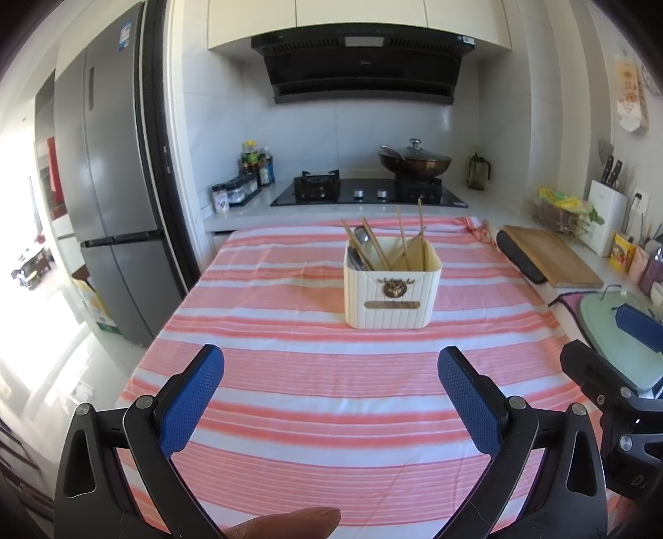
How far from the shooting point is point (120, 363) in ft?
3.838

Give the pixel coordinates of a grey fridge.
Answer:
[108, 187]

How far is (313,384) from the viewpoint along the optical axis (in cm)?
35.9

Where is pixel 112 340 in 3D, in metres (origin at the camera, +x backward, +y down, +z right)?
(-1.328, 0.483, -1.582)

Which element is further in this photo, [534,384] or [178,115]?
[178,115]

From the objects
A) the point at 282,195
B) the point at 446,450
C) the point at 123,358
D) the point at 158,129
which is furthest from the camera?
the point at 123,358

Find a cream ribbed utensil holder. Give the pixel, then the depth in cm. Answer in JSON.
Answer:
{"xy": [392, 292], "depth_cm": 40.1}

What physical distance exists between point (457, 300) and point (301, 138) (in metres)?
1.121

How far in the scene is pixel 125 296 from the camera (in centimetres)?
107.5

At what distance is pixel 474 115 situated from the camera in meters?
1.008

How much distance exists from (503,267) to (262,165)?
1.141m

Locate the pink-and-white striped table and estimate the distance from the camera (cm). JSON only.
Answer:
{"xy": [290, 373], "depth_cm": 37.7}

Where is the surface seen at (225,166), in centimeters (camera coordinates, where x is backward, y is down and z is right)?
(-100.1, -47.8, -46.0)

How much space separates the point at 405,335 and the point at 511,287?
0.320 m

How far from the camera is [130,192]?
75.3 centimetres

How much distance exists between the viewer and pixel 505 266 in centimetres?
58.2

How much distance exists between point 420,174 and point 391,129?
425 mm

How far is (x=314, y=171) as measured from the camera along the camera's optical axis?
129.0 cm

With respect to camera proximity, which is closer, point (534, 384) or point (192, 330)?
point (534, 384)

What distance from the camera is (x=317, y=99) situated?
1080 millimetres
